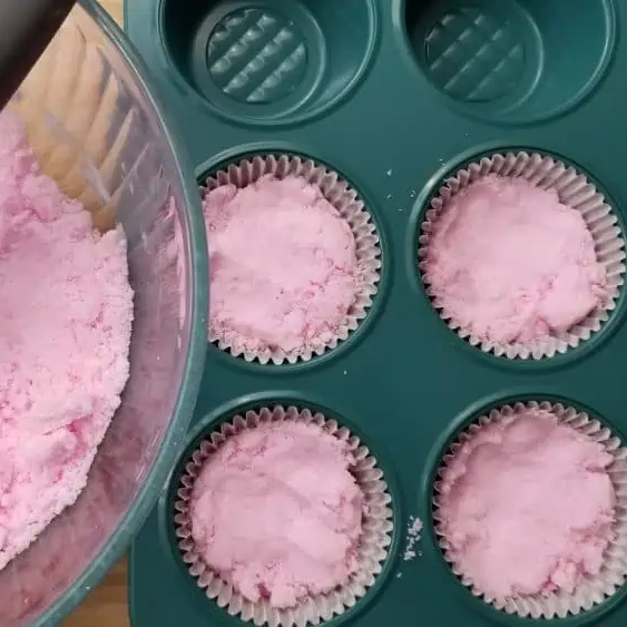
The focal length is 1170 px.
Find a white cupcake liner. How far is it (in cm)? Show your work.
Pixel: (623, 519)
Endpoints: (554, 403), (578, 613)
Size in the image = sqrt((578 - 554)**2 + (613 - 403)**2) = 211 px
Physical size ~ 6.7 cm
Distance = focal length * physical size / size in the image = 1170 * 6.7 / 211 = 37.2 cm
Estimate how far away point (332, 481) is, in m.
0.36
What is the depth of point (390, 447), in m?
0.36
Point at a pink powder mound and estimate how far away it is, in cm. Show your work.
Pixel: (513, 262)
Endpoints: (433, 224), (603, 304)
Size in the image = sqrt((603 - 433)**2 + (304 - 224)**2) = 188 px
Physical size ~ 6.1 cm
Distance = focal length * physical size / size in the image = 1170 * 6.1 / 188 = 38.0 cm
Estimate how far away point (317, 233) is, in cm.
37.4
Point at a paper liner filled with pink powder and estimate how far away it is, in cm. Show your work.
Pixel: (540, 510)
Endpoints: (471, 425), (609, 595)
Size in the image = sqrt((609 - 471)**2 + (595 - 425)**2) = 219 px
Physical size ~ 7.0 cm
Distance = focal length * physical size / size in the image = 1170 * 7.0 / 219 = 37.4 cm
